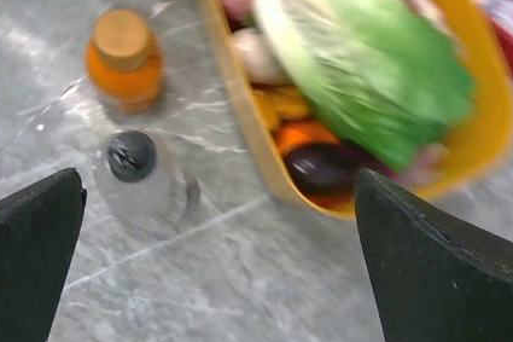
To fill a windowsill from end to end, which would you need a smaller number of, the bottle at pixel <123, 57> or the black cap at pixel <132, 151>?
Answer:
The bottle.
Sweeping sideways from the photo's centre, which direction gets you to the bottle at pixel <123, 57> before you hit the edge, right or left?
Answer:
Left.
